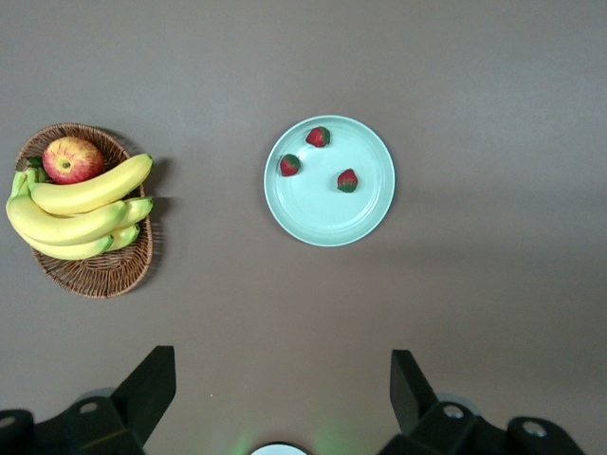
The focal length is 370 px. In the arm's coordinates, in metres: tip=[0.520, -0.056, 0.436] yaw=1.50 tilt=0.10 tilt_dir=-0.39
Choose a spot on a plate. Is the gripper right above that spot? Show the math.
Plate: pixel (321, 215)
Where the gripper would land: (308, 221)
Offset right in the image ≈ 0.019 m
Offset up in the image ≈ 0.009 m
Image right, in the arm's axes = (cos(yaw), sin(yaw)) = (cos(1.50), sin(1.50)) = (0.071, 0.997)
Image up, in the arm's axes = (-sin(yaw), cos(yaw)) = (-0.997, 0.071)
Move = offset right · image right + offset up · image up = 0.019 · (0.071, 0.997) + 0.009 · (-0.997, 0.071) = (-0.008, 0.020) m
New position = tip + move = (0.520, -0.056) + (-0.008, 0.020) = (0.512, -0.036) m
Length of the move = √((-0.008)² + 0.020²) = 0.022 m
Lined up (within 0.02 m)? 0.022 ≥ 0.02, so no
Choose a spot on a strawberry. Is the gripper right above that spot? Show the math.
Strawberry: pixel (319, 136)
Where the gripper would land: (308, 221)
Offset right in the image ≈ 0.019 m
Offset up in the image ≈ 0.129 m
Image right, in the arm's axes = (cos(yaw), sin(yaw)) = (cos(1.50), sin(1.50)) = (0.071, 0.997)
Image up, in the arm's axes = (-sin(yaw), cos(yaw)) = (-0.997, 0.071)
Move = offset right · image right + offset up · image up = 0.019 · (0.071, 0.997) + 0.129 · (-0.997, 0.071) = (-0.127, 0.028) m
New position = tip + move = (0.520, -0.056) + (-0.127, 0.028) = (0.393, -0.028) m
Length of the move = √((-0.127)² + 0.028²) = 0.130 m
Lined up (within 0.02 m)? 0.130 ≥ 0.02, so no
